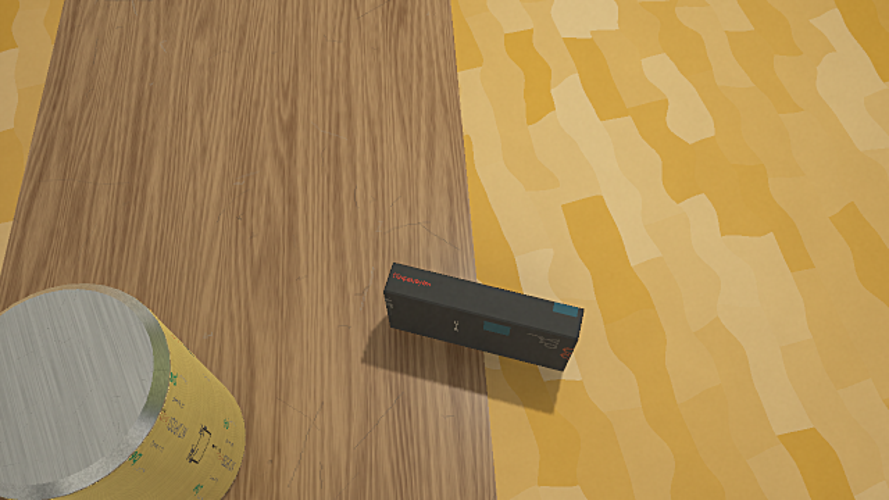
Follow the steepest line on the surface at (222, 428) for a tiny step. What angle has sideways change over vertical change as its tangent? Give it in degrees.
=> 0
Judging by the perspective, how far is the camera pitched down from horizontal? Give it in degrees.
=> 63
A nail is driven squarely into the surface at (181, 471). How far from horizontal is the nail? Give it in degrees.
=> 0
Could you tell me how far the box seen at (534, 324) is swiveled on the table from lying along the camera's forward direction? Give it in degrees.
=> 74
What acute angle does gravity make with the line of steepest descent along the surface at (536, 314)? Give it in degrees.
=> 90
